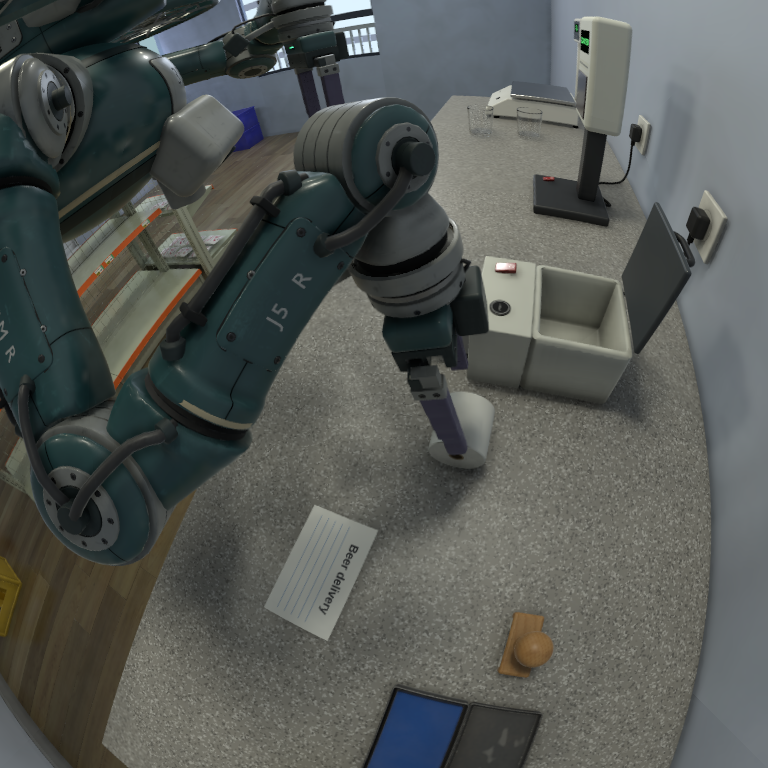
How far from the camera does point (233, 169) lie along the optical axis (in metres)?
3.632

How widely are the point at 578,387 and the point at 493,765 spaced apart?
1.362 feet

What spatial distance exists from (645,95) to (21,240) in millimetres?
1080

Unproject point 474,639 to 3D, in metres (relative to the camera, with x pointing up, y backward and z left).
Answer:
(-0.240, -0.289, -0.085)

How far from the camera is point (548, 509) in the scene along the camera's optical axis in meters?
0.351

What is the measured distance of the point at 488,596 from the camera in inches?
12.27

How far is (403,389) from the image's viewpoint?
1.518ft

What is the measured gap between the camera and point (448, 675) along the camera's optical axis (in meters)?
0.272

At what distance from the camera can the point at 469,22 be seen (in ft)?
8.127

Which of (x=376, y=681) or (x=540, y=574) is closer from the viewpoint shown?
(x=376, y=681)

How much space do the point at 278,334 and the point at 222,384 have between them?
3.3cm

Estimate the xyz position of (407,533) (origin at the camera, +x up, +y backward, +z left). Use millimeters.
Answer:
(-152, -361, -24)

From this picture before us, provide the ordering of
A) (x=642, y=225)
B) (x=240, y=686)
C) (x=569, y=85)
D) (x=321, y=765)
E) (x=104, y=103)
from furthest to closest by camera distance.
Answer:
(x=569, y=85) > (x=642, y=225) > (x=240, y=686) > (x=321, y=765) > (x=104, y=103)

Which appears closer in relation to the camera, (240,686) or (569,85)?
(240,686)

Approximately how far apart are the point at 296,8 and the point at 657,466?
64.9 cm

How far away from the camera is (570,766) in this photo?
189 millimetres

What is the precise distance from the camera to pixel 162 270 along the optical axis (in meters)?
2.241

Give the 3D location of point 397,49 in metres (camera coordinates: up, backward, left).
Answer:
(3.638, -2.943, -0.147)

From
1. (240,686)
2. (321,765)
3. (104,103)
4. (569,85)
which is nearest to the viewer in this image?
(104,103)

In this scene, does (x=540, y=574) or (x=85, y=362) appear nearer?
(x=85, y=362)

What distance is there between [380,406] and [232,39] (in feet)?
1.540

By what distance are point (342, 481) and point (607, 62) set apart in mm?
743

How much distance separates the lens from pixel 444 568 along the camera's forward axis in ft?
1.099
